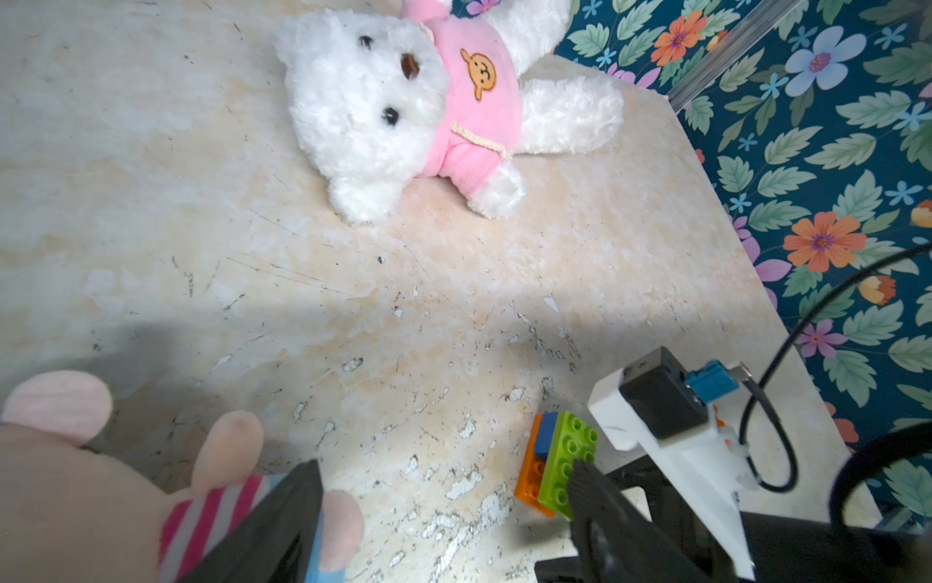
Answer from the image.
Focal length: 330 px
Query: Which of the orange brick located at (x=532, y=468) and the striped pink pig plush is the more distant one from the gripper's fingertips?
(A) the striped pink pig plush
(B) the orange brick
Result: (B)
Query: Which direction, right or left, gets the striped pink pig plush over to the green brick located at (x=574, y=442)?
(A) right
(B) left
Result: (A)
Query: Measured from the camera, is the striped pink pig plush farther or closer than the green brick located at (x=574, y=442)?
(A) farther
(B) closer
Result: (B)
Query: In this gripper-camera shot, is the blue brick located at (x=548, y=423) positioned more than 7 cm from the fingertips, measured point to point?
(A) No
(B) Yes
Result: (B)
